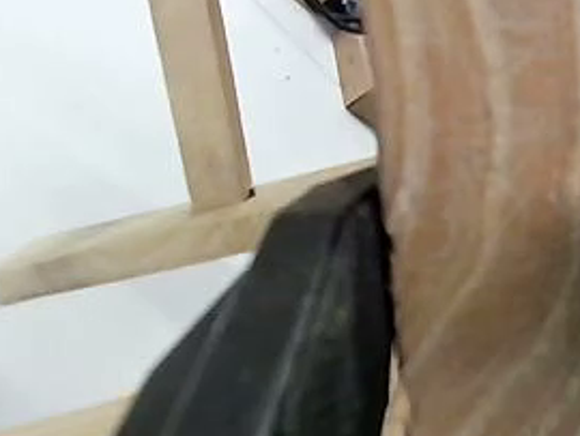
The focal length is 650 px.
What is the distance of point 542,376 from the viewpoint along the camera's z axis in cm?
7.9

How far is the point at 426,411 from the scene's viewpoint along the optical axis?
0.084 meters

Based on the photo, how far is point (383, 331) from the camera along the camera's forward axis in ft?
0.269

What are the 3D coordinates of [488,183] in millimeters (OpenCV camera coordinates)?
(23, -4, 73)

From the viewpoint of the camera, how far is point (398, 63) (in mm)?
73

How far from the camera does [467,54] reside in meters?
0.071

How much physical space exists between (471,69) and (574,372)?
4.0 centimetres

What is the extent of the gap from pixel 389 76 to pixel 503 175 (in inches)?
0.70

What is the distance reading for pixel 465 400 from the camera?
0.271ft

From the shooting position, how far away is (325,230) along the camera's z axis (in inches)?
2.94

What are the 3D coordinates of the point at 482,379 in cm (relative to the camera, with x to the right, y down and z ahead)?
(2.4, 2.0, 8.1)

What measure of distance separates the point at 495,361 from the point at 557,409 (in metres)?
0.011

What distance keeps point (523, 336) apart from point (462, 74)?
3.3cm

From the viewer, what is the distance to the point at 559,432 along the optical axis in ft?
0.269

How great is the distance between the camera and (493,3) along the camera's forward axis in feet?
0.227

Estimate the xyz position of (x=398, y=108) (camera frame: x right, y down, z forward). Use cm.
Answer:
(1.2, -1.3, 7.4)
